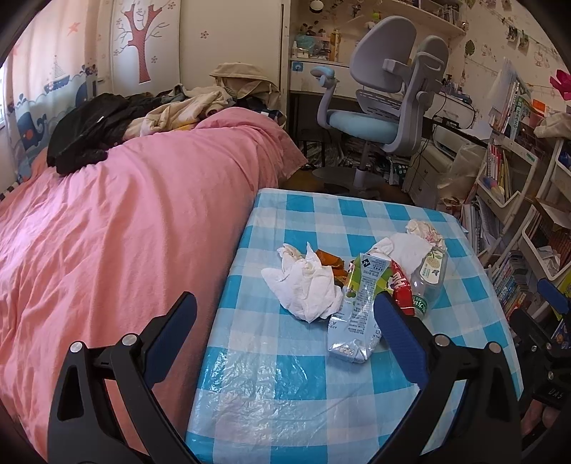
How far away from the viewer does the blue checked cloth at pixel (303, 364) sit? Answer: About 21.4 centimeters.
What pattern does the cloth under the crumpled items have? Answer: A checked pattern
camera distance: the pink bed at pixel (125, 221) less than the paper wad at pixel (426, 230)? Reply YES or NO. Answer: YES
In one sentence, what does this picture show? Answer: A cluttered bedroom seen from above a cloth-covered table holding crumpled paper and packaging, with a bed on one side and an office chair at a desk behind.
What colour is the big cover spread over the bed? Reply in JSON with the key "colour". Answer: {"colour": "pink"}
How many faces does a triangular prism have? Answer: Five faces
